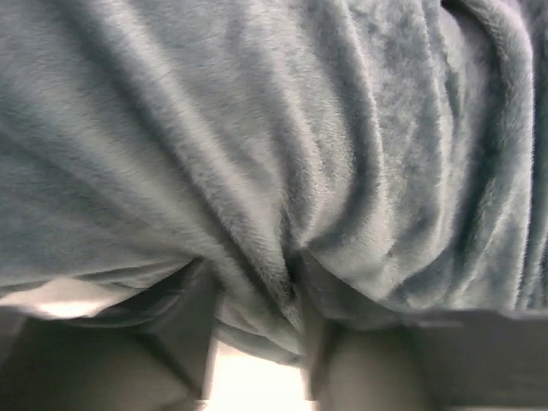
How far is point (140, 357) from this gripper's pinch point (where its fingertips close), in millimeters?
93

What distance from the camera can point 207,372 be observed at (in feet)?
0.365

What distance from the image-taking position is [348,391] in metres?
0.056

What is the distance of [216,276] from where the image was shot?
0.371 ft

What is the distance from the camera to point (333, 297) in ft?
0.277

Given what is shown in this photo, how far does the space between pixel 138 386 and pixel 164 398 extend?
0.053 ft

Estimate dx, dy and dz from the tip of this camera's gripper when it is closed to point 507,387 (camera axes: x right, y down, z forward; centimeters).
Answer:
(2.6, -0.2, -12.0)

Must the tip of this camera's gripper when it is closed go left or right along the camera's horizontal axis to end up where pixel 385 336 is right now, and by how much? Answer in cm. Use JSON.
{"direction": "right", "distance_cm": 1.9}

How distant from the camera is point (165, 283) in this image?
3.74 inches

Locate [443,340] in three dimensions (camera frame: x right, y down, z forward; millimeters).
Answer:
(16, 13, 32)

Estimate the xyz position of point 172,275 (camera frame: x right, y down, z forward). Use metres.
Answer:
(-0.030, 0.020, 0.102)

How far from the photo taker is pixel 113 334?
0.050 m

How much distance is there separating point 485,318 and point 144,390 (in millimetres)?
61

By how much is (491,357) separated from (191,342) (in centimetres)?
7.6

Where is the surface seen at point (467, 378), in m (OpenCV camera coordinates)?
(0.017, 0.015, 0.029)

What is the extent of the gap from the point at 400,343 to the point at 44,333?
0.133 ft

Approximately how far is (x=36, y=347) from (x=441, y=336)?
0.043 metres

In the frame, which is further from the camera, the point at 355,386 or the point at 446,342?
the point at 355,386

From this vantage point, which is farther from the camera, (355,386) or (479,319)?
(355,386)

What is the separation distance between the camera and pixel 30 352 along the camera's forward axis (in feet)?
0.119

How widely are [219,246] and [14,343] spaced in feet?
0.243

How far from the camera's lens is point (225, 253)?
0.109 metres

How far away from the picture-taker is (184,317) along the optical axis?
0.083 metres
